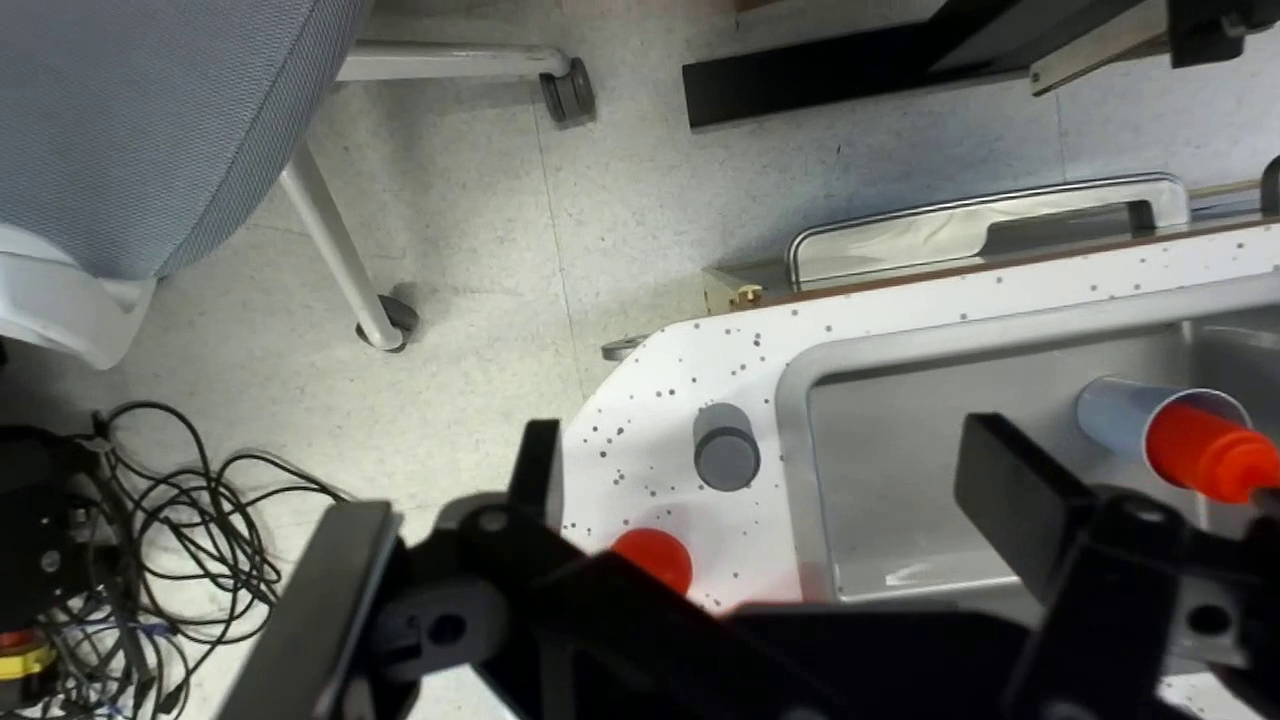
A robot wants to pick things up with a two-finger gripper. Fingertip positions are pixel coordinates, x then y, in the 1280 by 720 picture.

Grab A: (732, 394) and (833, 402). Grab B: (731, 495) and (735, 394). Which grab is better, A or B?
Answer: B

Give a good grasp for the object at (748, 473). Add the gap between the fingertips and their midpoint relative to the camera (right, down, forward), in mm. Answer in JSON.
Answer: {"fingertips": [[671, 447], [780, 438]], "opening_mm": 49, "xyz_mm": [39, 37, 332]}

